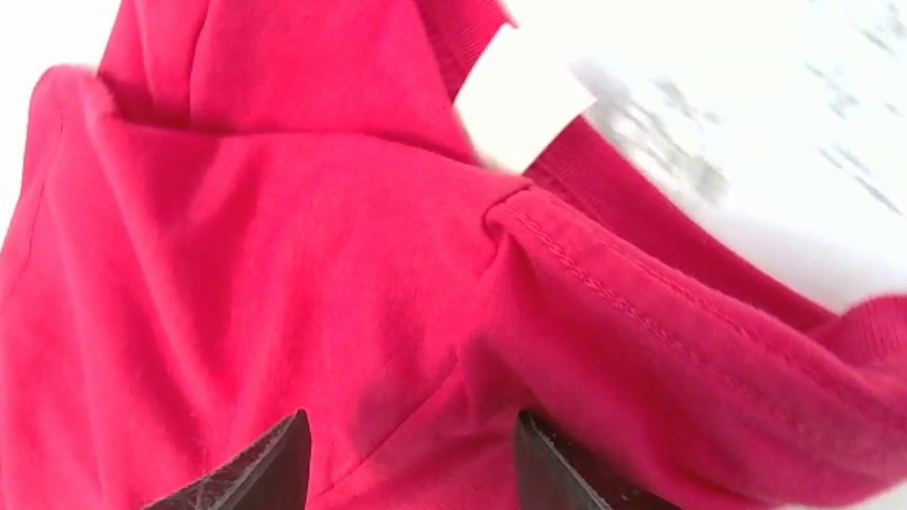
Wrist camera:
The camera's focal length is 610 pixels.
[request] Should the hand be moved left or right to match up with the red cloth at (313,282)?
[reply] Left
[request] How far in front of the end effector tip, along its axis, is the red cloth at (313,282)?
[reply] 41 mm
